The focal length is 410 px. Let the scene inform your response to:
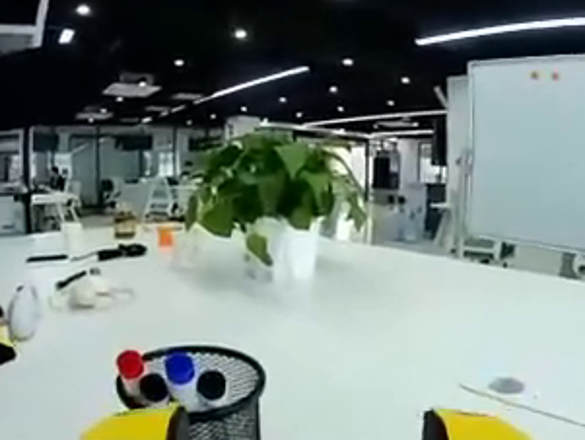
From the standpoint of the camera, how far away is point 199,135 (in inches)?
205.38

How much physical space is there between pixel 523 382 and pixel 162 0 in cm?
414.5

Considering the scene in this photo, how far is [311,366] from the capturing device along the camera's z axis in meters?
0.448

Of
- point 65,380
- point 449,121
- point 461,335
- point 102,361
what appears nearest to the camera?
point 65,380

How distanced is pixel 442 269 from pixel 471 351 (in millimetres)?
491

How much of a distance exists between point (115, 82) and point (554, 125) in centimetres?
540.9

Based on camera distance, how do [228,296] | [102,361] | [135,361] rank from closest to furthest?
[135,361]
[102,361]
[228,296]

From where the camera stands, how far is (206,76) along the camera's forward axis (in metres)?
5.213

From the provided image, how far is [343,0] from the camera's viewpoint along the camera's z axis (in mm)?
3510

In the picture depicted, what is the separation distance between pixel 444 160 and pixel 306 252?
15.415ft

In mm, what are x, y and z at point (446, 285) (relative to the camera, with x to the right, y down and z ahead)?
(318, 133, 804)

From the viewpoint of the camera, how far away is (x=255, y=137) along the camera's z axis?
0.784 metres

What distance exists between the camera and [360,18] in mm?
3845

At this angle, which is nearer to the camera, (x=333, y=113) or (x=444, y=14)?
(x=444, y=14)

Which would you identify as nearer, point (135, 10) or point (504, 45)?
point (135, 10)

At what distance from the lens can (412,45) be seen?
4.401m

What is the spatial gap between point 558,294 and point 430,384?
488 mm

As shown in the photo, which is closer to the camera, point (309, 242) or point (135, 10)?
point (309, 242)

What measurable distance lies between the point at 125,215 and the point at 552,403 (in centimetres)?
143.7

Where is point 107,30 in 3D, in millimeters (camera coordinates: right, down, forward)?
(-2075, -2157, 3958)

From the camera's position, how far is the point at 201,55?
4.891 m

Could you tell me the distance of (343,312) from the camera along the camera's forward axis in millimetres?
641

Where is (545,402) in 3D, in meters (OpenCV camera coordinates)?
(0.257, 0.182, 0.330)
